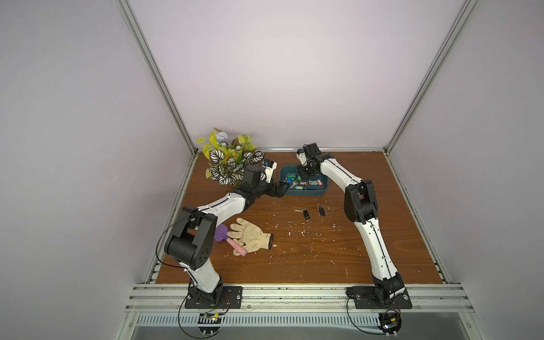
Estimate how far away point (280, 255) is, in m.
0.849
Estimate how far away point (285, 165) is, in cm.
106.9
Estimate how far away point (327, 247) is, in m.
0.872
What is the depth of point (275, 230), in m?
0.922
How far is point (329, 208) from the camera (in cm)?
98.9
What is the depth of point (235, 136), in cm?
97.2
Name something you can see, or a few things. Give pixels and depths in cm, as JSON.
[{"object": "beige work glove", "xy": [244, 233], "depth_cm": 90.0}, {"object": "artificial potted plant", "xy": [231, 161], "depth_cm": 87.4}]
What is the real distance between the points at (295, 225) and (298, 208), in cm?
8.7
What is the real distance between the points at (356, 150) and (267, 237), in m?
0.781
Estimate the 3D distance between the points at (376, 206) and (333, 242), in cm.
29.6
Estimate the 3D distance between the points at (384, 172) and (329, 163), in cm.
52.1
